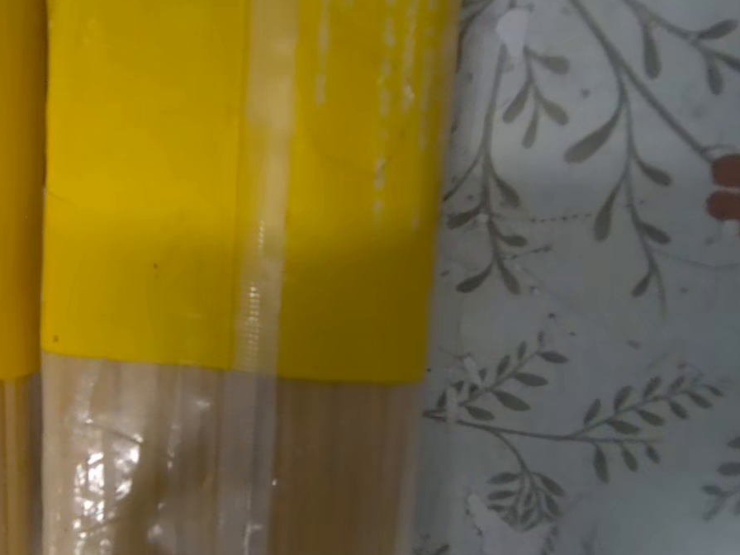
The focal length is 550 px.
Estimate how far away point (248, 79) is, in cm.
9.7
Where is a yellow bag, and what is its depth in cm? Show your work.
Location: (212, 163)
Opposite edges: (46, 354), (424, 362)
Apparent size = √((424 - 46)² + (362 - 354)²) = 378 px
Real size ≈ 7.4 cm
Depth = focal length × real size / apparent size = 550 × 7.4 / 378 = 10.8 cm
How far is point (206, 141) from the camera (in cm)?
10.0
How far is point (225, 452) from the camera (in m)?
0.11
